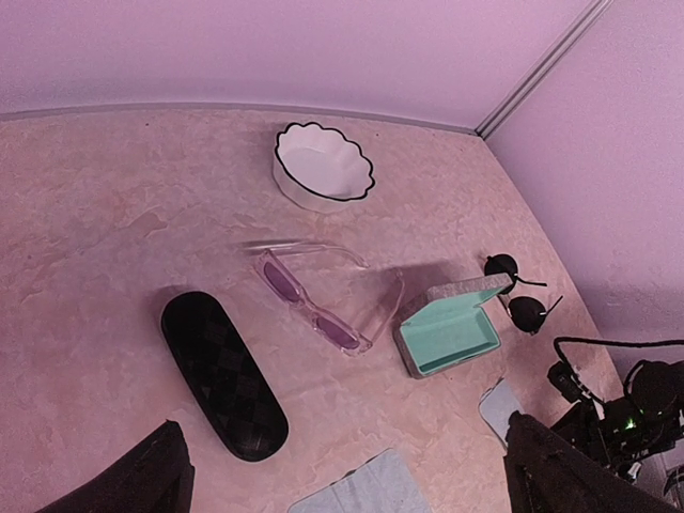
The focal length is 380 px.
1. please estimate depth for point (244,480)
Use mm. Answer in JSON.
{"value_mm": 280}
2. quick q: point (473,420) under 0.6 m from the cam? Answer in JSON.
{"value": true}
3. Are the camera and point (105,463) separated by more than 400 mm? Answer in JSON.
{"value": false}
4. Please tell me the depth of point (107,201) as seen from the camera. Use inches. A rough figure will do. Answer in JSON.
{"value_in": 14}
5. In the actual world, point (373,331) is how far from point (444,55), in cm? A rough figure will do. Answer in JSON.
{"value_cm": 54}
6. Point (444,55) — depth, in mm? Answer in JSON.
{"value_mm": 630}
